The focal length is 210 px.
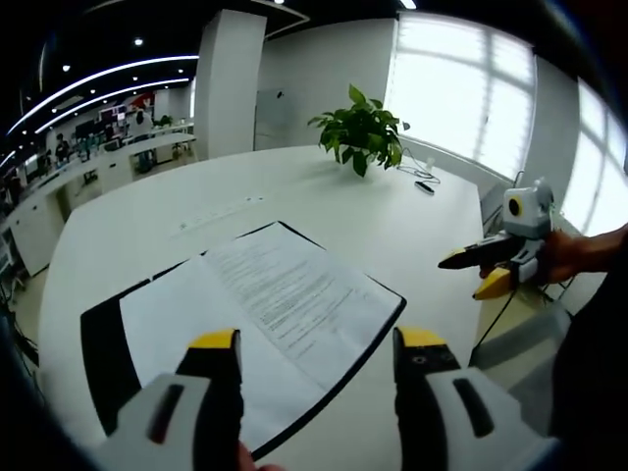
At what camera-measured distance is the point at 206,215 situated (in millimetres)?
459

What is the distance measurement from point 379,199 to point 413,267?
32.9 cm

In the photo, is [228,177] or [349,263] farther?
[228,177]

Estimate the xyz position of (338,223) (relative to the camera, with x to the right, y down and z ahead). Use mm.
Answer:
(51, -30, 494)

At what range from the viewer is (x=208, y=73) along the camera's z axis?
1713 millimetres

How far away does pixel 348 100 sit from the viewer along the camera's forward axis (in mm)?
2209

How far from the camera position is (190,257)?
0.331 m

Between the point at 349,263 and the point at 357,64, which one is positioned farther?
the point at 357,64

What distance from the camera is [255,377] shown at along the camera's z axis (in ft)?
0.593

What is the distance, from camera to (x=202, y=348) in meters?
0.073

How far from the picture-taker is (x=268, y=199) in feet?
1.845

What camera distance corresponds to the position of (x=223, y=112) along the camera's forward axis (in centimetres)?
213.2

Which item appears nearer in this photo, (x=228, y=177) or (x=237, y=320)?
(x=237, y=320)

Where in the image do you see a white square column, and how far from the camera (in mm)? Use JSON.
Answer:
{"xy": [231, 83], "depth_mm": 1967}

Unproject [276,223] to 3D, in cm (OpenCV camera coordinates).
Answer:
(-8.9, -2.7, 44.9)

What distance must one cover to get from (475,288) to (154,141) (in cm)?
305.7

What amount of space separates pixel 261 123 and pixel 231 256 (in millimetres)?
3505

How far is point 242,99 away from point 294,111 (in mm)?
829
